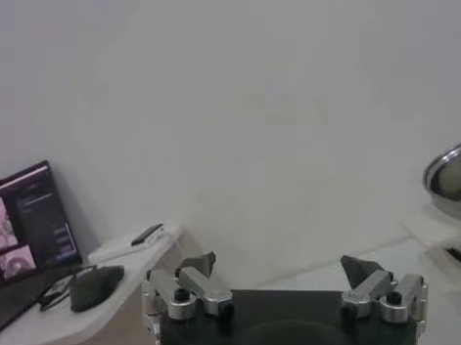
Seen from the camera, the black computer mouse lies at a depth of 477 millimeters.
